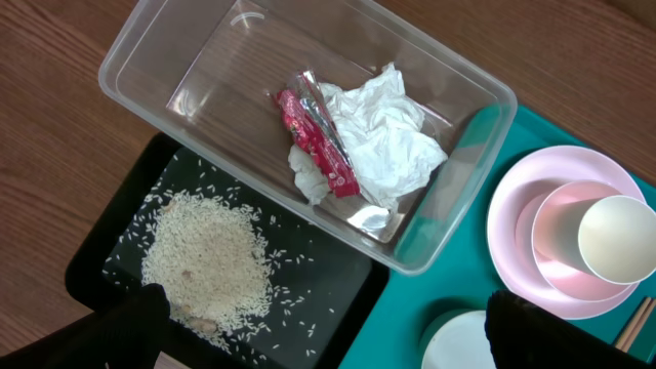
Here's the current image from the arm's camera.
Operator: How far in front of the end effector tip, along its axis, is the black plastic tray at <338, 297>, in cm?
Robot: 20.1 cm
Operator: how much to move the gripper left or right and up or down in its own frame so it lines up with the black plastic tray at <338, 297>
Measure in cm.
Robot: right 1.0 cm; down 19.6 cm
